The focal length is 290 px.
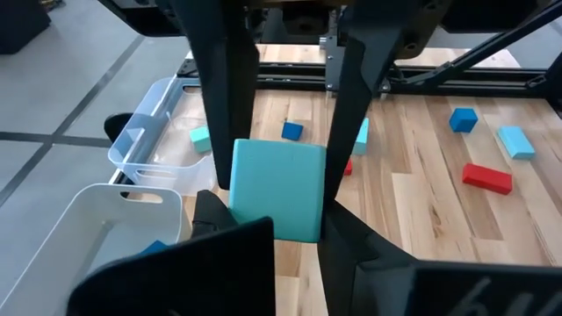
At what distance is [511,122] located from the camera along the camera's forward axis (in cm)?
50.1

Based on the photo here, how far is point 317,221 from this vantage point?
91 mm

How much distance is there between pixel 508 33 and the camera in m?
0.46

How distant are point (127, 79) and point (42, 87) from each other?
642 mm

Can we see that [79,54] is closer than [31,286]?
No

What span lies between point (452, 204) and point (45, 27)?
358.7 cm

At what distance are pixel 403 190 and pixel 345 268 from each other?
389 mm

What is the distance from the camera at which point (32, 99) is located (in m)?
2.04

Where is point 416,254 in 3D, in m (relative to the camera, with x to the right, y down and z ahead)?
(0.171, 0.120, 0.361)

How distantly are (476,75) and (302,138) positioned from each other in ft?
1.26

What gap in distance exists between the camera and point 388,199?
41.4 centimetres

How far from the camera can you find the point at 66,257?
0.33 m

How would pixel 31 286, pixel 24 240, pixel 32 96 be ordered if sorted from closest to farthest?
pixel 31 286
pixel 24 240
pixel 32 96

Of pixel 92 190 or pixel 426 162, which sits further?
pixel 426 162

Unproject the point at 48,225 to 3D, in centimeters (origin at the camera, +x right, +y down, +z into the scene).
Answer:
(-114.0, 31.5, 136.9)

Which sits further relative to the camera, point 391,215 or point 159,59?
point 159,59

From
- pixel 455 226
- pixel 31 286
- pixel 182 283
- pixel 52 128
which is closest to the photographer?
pixel 182 283

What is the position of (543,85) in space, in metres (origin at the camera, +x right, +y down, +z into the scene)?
(0.481, -0.138, 0.520)

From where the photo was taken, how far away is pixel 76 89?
6.887 ft

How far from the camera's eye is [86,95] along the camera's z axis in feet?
6.71

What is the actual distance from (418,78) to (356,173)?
25.1cm

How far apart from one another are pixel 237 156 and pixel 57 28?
3.64 metres

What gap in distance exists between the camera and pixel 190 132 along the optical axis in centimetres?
47.8
